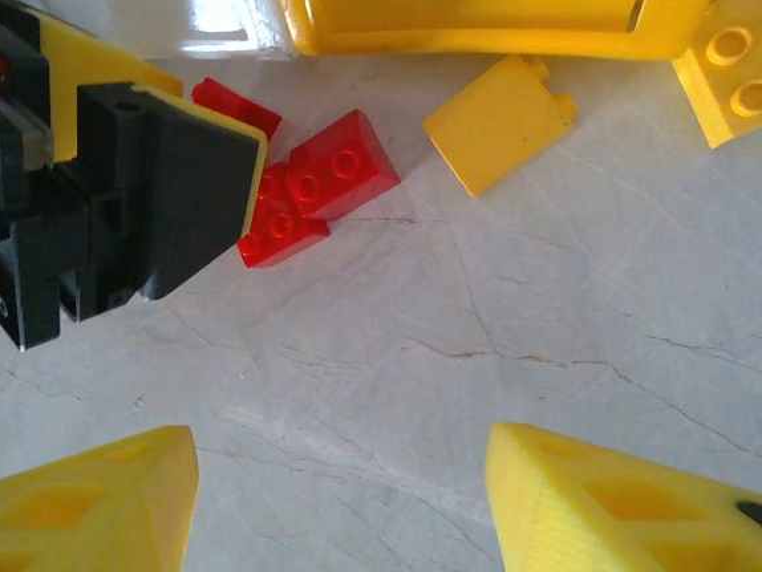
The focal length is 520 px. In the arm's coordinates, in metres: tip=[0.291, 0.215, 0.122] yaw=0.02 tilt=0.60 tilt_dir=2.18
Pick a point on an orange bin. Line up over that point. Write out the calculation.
Orange bin: at (483, 1)
Where the gripper would land: (443, 356)
Offset right in the picture ≈ 0.021 m
Offset up in the picture ≈ 0.111 m
Picture right, in the arm's axes = (cos(yaw), sin(yaw)) = (cos(0.02), sin(0.02)) = (1.000, 0.020)
Picture up, in the arm's axes = (-sin(yaw), cos(yaw)) = (-0.020, 1.000)
Move = offset right * picture right + offset up * picture up = 0.021 * (1.000, 0.020) + 0.111 * (-0.020, 1.000) = (0.019, 0.111) m
Goal = tip + move = (0.291, 0.215) + (0.019, 0.111) = (0.310, 0.326) m
Length of the move = sqrt(0.019^2 + 0.111^2) = 0.113 m
Lined up before moving (within 0.02 m)? 0.113 >= 0.02, so no
